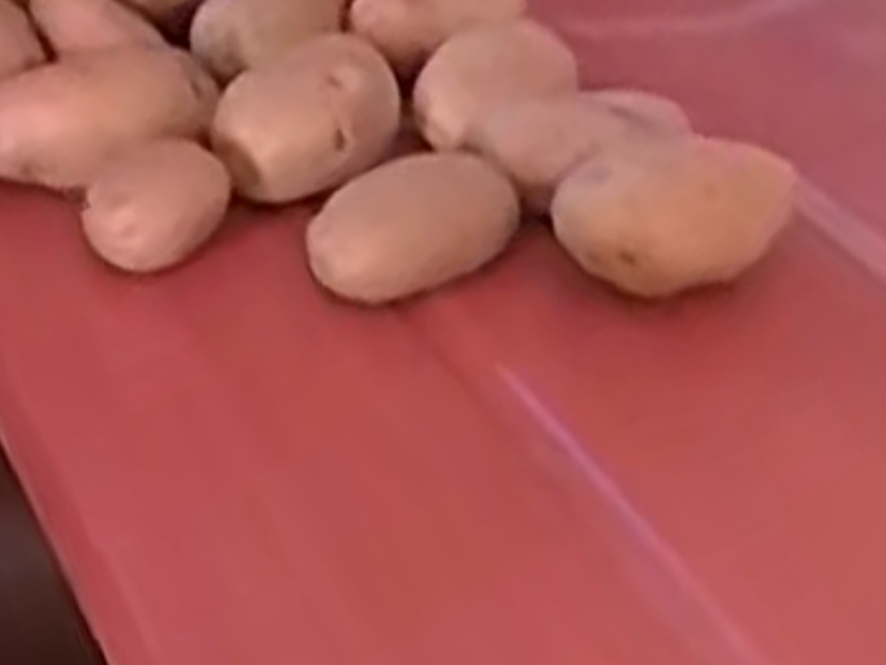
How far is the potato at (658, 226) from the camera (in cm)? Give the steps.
Endpoints: (553, 231), (797, 182)
True size ≈ 9.2 cm
Size in pixels = sqrt((797 - 553)^2 + (231 - 182)^2) = 249 px
Focal length ≈ 1920 px
Depth = focal length * true size / size in pixels = 1920 * 9.2 / 249 = 70.9 cm
